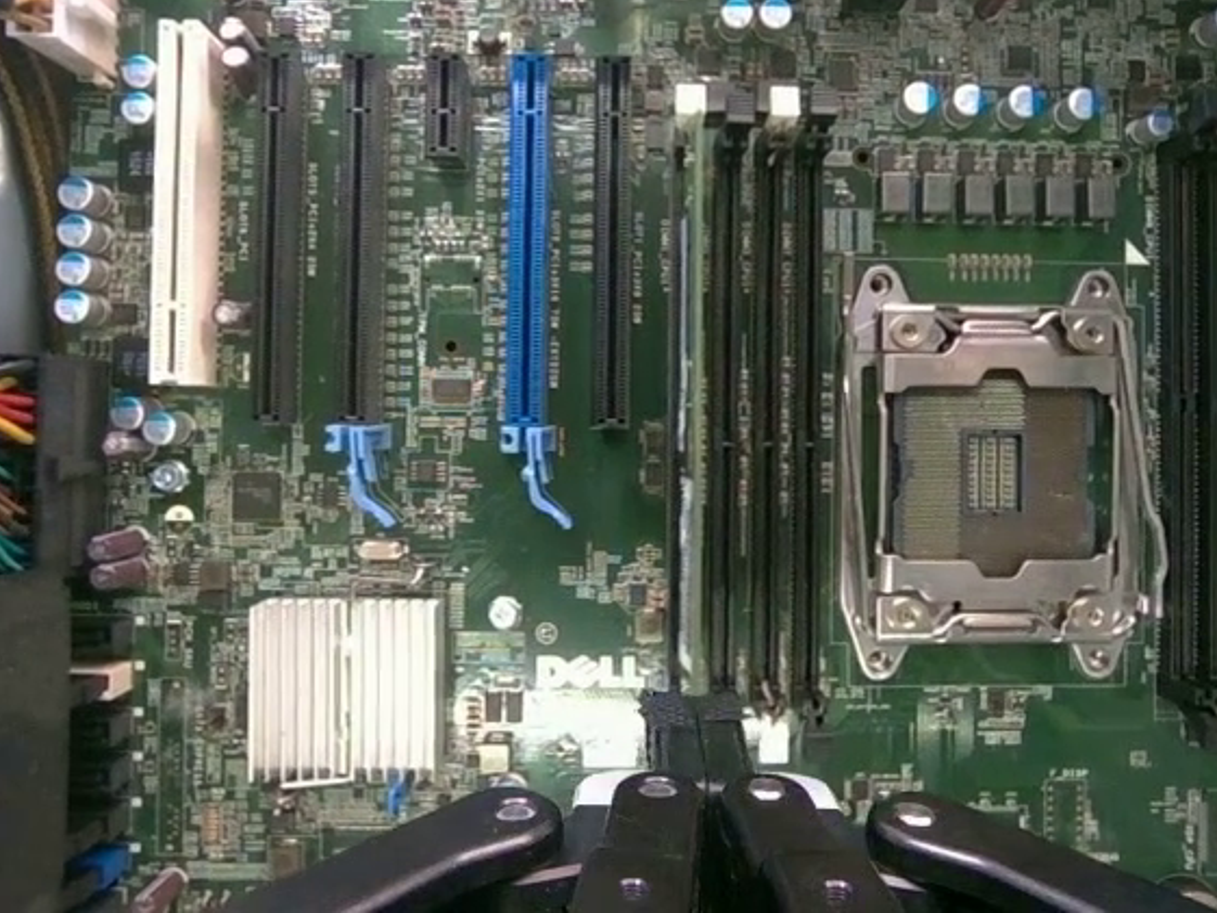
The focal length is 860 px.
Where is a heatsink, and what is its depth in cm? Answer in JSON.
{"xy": [346, 686], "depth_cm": 20.2}
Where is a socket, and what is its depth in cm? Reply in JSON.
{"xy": [1001, 445], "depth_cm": 21.5}
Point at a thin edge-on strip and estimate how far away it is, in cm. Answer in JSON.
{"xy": [695, 417], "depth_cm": 21.3}
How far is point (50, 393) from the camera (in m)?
0.191
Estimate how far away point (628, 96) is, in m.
0.208
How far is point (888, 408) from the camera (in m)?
0.214
